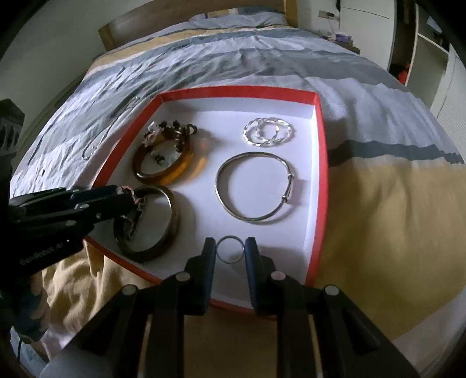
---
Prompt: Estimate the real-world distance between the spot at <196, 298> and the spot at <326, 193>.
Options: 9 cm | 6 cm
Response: 9 cm

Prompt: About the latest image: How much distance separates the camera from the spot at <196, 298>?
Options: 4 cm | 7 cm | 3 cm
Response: 7 cm

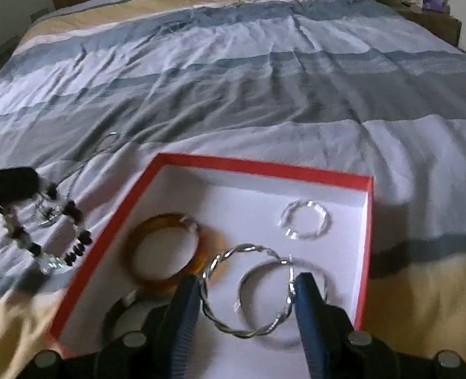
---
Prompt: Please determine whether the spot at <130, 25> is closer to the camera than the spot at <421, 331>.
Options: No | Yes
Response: No

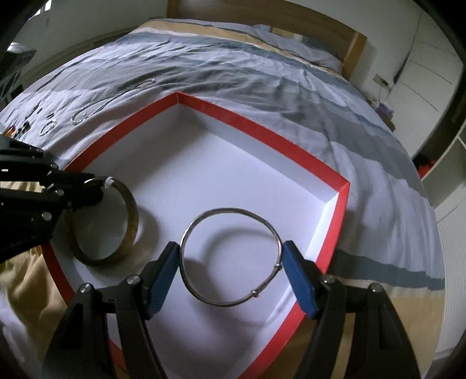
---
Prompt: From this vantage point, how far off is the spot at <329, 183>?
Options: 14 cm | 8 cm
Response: 14 cm

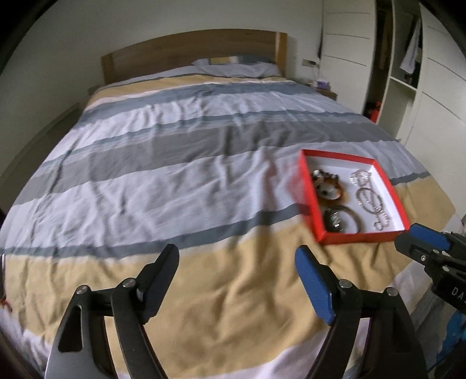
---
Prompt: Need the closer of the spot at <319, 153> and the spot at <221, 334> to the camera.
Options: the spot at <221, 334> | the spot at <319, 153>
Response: the spot at <221, 334>

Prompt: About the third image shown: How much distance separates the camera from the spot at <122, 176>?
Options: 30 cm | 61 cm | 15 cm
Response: 15 cm

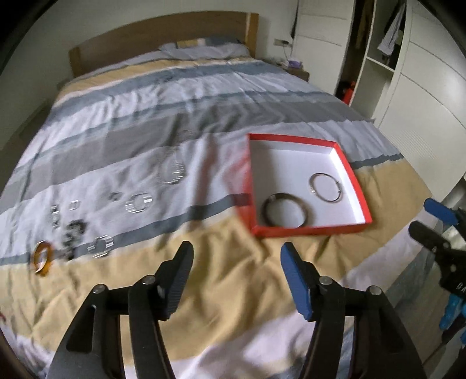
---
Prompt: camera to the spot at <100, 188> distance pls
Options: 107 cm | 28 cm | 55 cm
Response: 28 cm

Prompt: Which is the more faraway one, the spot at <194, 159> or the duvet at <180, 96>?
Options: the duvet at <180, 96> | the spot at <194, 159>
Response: the duvet at <180, 96>

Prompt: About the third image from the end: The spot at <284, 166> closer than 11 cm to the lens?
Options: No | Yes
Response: No

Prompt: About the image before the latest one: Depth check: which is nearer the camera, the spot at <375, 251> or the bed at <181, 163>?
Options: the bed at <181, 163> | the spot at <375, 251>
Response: the spot at <375, 251>

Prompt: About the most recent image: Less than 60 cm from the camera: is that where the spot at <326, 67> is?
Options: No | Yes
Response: No

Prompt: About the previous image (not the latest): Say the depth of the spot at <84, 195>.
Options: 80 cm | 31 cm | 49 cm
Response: 31 cm

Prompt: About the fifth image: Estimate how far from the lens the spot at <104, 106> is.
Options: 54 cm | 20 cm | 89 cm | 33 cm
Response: 54 cm

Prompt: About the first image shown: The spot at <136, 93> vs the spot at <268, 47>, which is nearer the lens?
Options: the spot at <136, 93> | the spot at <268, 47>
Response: the spot at <136, 93>

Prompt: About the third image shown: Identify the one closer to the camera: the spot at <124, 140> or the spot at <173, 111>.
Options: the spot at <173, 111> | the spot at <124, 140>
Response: the spot at <124, 140>

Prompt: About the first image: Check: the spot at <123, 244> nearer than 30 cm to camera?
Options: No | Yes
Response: Yes

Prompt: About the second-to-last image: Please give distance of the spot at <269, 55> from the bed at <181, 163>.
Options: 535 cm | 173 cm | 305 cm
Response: 173 cm

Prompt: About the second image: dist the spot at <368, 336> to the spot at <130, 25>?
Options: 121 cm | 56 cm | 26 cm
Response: 121 cm

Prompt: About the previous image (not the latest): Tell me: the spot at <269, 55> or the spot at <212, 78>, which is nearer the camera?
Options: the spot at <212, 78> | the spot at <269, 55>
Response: the spot at <212, 78>

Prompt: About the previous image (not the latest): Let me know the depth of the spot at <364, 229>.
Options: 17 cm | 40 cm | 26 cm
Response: 26 cm

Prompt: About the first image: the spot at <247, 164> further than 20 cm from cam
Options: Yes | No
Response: No

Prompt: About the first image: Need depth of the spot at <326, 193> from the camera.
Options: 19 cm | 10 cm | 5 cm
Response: 10 cm

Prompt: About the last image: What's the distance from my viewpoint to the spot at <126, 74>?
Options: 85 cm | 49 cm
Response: 85 cm

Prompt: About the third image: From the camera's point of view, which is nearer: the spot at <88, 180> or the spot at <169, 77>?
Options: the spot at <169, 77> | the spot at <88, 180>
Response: the spot at <88, 180>

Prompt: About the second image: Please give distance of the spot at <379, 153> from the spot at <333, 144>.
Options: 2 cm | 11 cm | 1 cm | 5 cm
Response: 5 cm

